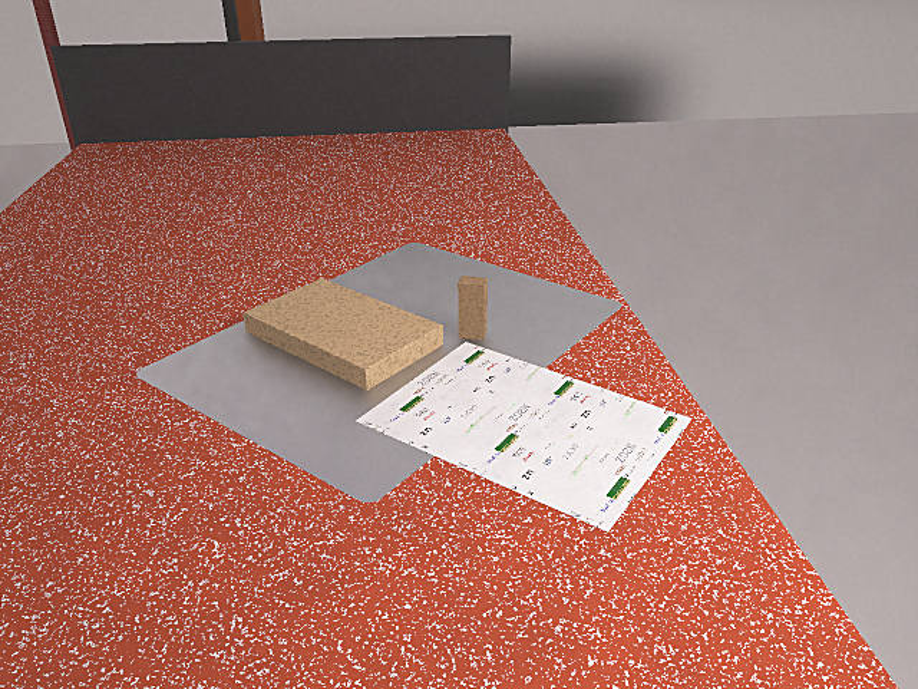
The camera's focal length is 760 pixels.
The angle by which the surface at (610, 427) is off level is 0°.
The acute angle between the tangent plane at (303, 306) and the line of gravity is 90°.
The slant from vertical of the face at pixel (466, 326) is 0°.
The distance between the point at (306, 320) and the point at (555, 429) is 354 millimeters.
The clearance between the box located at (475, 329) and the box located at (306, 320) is 26 millimeters.
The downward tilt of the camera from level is 30°.
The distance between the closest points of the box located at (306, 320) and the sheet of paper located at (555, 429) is 18 millimeters.
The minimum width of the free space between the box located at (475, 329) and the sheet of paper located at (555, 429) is 7 millimeters.
